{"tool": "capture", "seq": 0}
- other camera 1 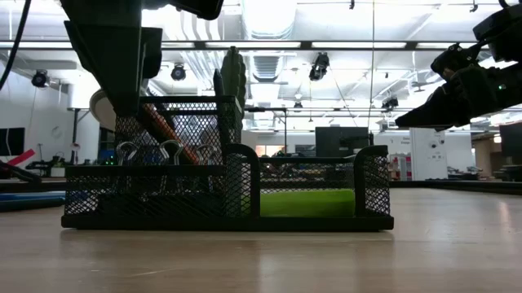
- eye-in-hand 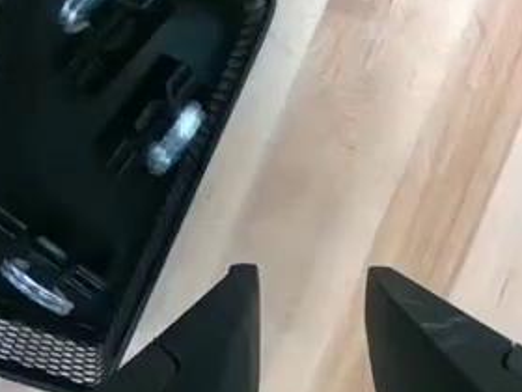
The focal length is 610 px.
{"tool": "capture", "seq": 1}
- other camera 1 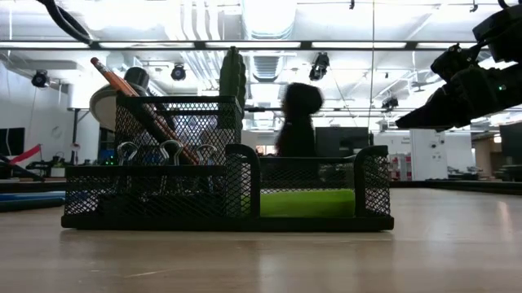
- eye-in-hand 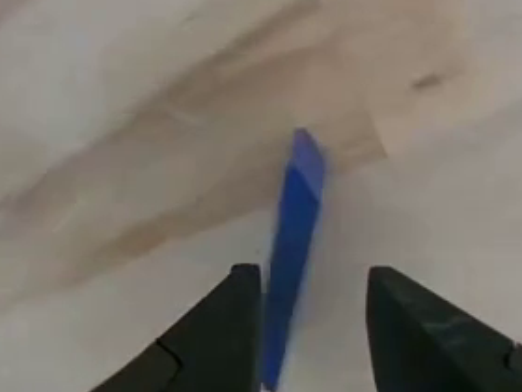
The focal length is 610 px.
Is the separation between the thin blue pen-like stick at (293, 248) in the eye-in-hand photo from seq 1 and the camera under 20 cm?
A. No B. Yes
B.
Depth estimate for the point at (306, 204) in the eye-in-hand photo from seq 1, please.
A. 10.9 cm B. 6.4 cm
A.
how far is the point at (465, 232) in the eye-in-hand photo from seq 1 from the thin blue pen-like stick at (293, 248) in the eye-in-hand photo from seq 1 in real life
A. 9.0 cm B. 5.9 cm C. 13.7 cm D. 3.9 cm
D.
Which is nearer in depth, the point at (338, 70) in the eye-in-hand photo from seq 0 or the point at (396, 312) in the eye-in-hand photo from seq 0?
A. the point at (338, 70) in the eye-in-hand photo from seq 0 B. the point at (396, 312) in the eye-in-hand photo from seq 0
B.
